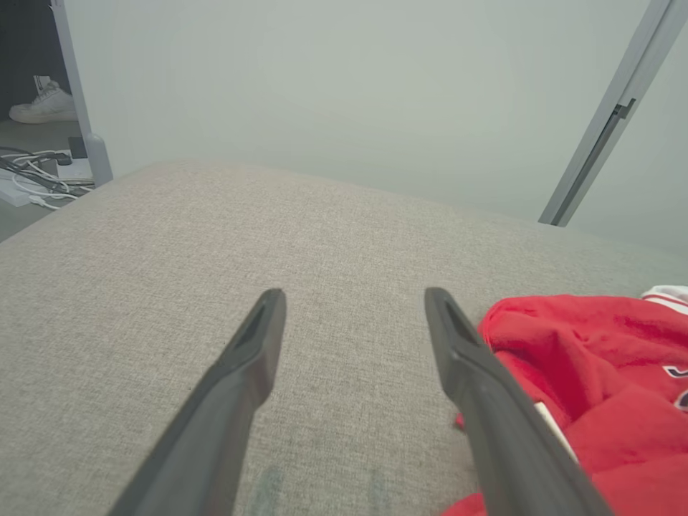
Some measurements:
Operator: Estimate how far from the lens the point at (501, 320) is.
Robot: It's 21.9 cm away.
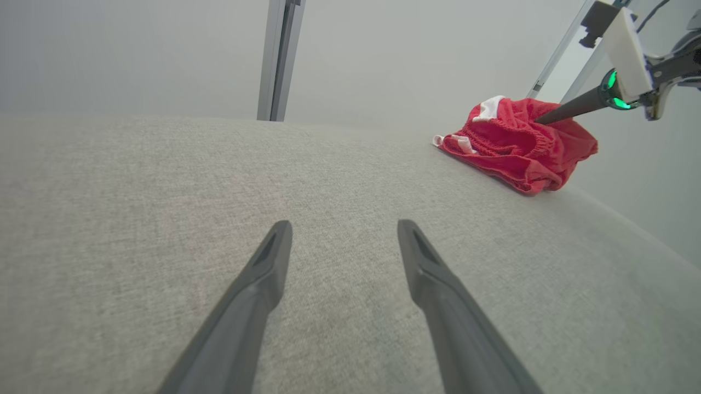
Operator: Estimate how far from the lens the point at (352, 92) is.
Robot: It's 66.2 cm away.
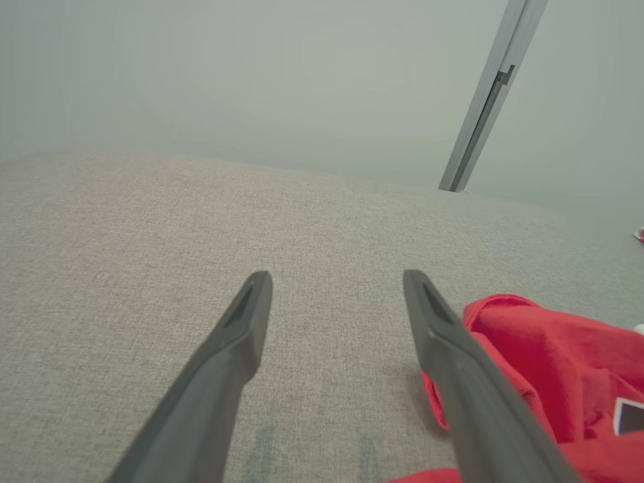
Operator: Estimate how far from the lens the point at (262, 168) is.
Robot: It's 41.2 cm away.
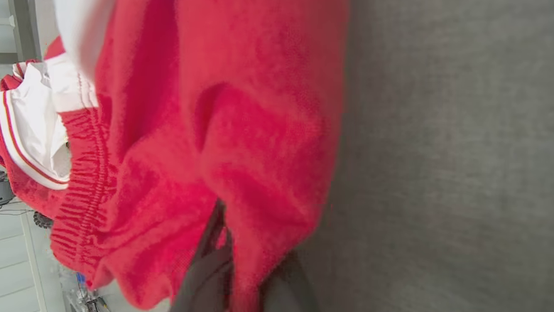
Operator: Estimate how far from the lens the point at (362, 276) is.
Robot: It's 10.6 cm away.
